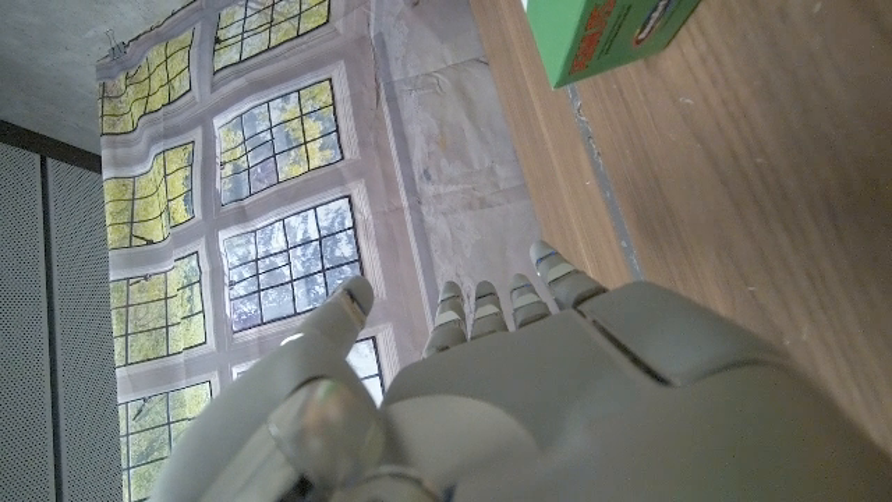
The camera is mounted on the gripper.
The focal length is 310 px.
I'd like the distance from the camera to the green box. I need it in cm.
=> 12.4 centimetres
